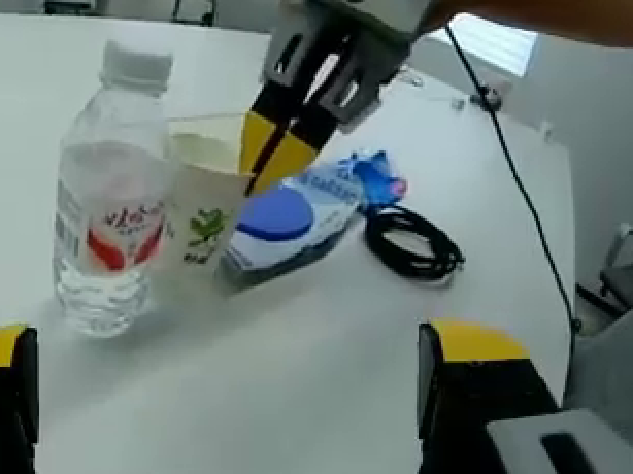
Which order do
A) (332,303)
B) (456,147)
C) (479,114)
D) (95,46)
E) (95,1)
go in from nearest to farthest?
1. (332,303)
2. (95,46)
3. (456,147)
4. (479,114)
5. (95,1)

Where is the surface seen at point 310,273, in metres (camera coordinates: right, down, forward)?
(-0.005, 0.032, 0.383)

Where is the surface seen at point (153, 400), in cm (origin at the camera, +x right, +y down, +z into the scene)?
(-8.6, 9.8, 22.5)

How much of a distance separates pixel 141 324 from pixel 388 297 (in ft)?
0.720

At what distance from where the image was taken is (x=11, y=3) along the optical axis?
791 mm

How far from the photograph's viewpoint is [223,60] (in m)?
0.908

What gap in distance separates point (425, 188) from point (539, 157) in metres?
0.844

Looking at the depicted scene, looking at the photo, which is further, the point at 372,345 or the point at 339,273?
the point at 339,273

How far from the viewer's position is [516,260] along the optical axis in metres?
0.557

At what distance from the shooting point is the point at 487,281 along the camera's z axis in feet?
1.588

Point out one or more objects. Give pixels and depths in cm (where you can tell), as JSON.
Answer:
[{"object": "blue-and-white packet", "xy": [304, 219], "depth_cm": 42.9}, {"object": "black cable", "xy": [407, 248]}, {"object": "water bottle", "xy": [110, 190]}, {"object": "paper cup", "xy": [205, 190], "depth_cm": 24.4}]

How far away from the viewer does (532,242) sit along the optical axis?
0.633 metres

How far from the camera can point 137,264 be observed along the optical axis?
21.9 centimetres

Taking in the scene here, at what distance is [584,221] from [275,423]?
2609 millimetres

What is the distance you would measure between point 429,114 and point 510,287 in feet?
2.666

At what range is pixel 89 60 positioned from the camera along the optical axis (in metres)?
0.618

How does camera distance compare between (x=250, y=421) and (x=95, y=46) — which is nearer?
(x=250, y=421)

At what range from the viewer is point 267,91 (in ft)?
0.823
